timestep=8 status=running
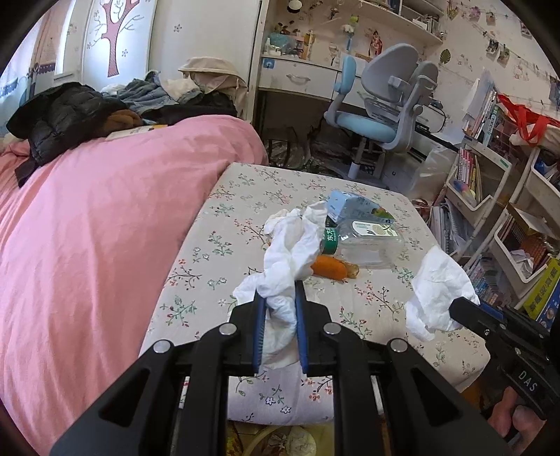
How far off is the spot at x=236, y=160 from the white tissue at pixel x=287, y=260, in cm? 49.8 centimeters
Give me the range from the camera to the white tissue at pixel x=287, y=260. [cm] 10.7 centimeters
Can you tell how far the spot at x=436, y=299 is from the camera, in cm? 11.5 centimeters
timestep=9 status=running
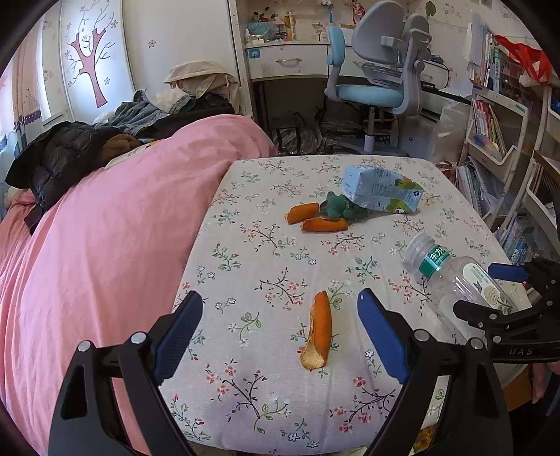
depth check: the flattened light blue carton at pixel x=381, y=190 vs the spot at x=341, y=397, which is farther the flattened light blue carton at pixel x=381, y=190
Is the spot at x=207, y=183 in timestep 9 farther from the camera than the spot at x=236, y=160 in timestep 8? no
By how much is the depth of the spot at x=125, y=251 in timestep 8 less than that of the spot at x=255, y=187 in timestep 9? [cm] 15.9 centimeters
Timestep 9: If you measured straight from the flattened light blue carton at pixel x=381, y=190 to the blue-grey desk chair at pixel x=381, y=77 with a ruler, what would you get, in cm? 69.3 centimeters
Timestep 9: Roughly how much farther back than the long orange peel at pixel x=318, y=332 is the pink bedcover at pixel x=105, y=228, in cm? 7.9 centimeters
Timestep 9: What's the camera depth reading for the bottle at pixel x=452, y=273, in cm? 15.8 centimeters
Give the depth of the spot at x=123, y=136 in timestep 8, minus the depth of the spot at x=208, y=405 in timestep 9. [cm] 34.5 centimeters
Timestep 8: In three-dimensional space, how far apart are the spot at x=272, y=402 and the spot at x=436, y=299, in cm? 16.2 centimeters
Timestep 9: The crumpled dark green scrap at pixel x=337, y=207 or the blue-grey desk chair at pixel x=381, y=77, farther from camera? the blue-grey desk chair
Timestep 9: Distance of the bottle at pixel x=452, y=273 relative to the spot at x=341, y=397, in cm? 15.3 centimeters
